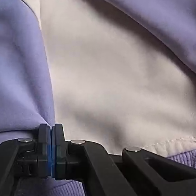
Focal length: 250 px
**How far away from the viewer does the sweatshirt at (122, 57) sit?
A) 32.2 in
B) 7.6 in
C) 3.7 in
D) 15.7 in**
B

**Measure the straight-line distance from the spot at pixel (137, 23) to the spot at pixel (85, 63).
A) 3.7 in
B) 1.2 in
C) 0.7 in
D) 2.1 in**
D

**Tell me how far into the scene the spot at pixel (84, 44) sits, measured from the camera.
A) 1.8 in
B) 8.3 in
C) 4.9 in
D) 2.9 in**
B

